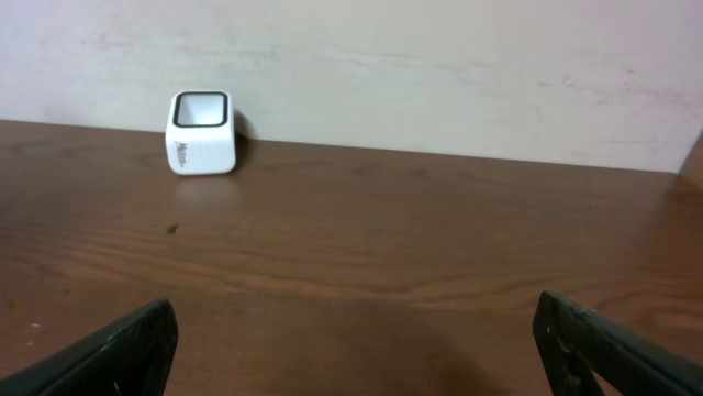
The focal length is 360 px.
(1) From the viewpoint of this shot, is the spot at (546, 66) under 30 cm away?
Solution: No.
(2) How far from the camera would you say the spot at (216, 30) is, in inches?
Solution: The spot at (216, 30) sits about 20.6 in away.
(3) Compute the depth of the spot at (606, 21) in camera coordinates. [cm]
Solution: Roughly 48.8 cm.
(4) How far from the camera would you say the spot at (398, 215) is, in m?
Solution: Somewhere near 0.440 m.
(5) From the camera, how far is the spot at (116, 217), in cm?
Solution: About 40.0 cm from the camera.
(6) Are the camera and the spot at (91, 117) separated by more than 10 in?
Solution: Yes.
